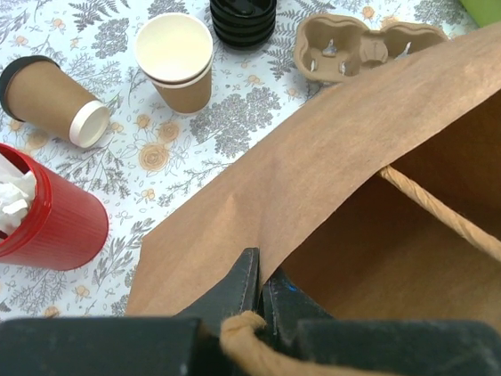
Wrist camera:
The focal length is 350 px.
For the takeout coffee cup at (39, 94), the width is 0.069 m.
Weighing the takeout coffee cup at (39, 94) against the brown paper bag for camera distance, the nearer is the brown paper bag.
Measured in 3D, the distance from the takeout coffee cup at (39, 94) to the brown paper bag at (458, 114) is 0.447 m.
